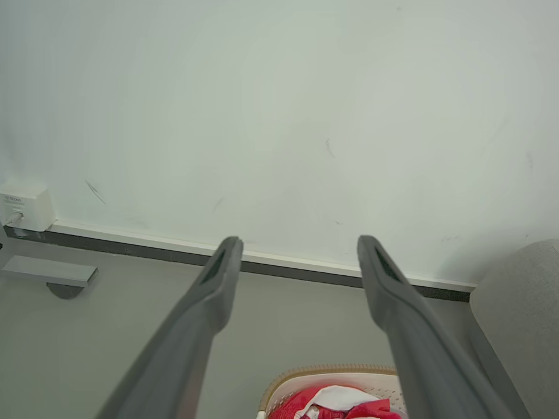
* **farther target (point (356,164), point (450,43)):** point (356,164)
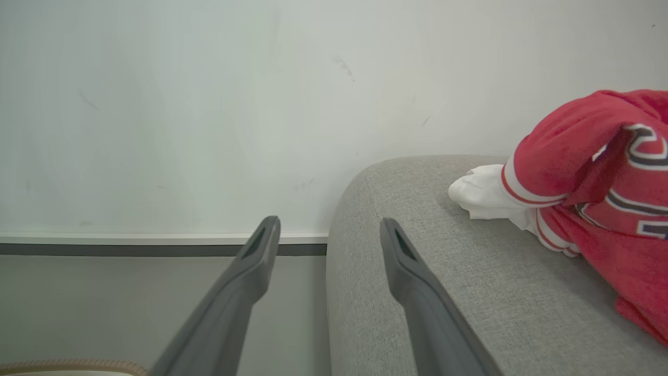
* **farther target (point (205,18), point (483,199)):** point (205,18)
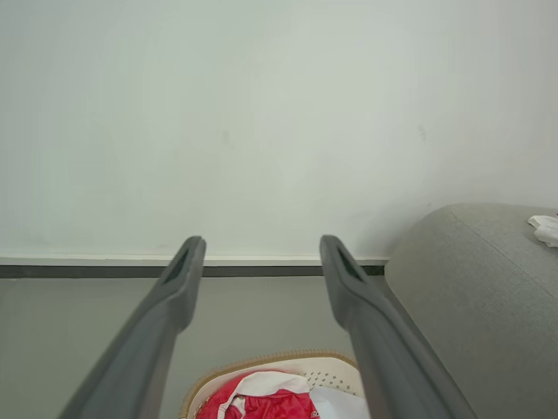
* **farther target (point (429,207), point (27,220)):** point (429,207)
